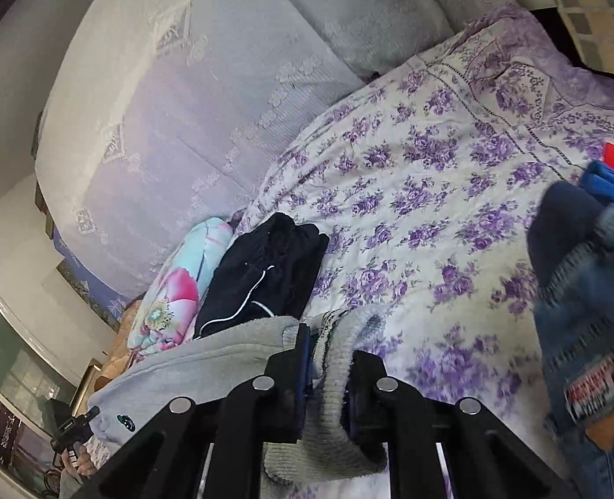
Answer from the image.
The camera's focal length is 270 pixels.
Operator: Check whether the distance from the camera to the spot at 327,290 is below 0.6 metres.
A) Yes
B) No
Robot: A) Yes
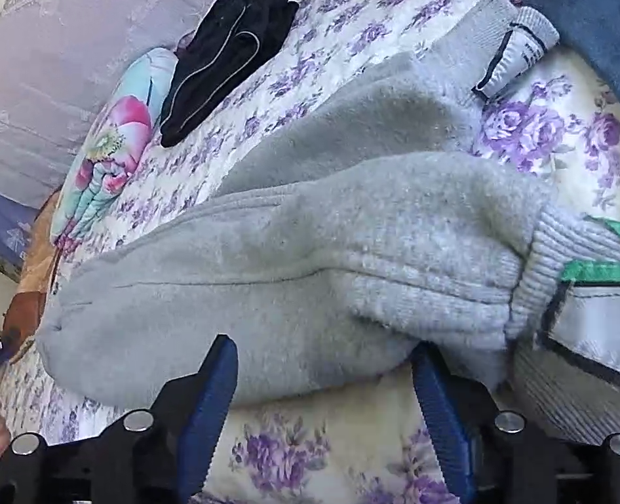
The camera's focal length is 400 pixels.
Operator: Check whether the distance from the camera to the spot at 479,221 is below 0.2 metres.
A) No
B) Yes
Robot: B) Yes
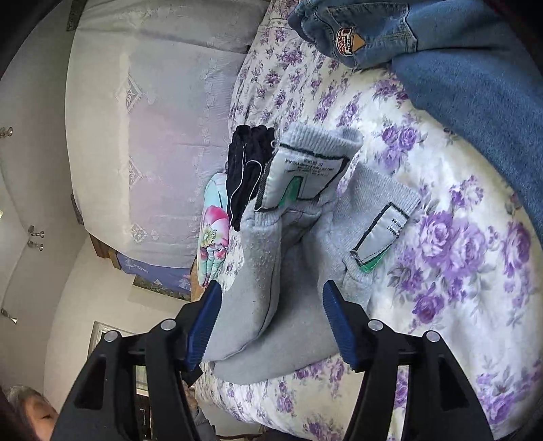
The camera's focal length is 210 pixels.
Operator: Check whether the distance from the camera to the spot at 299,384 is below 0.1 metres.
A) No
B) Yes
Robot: A) No
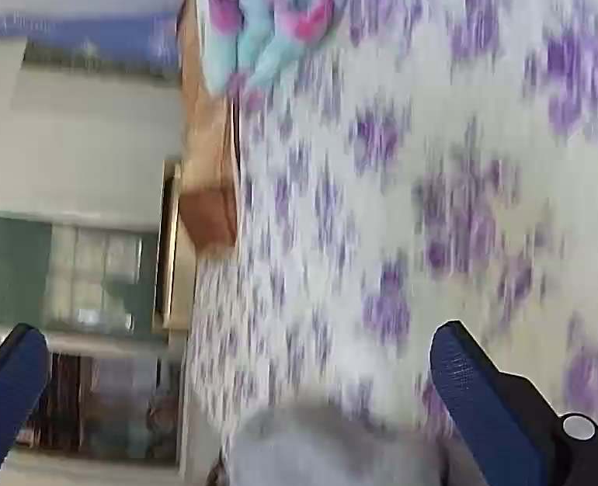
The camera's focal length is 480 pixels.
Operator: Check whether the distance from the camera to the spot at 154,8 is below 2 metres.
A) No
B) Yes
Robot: B) Yes
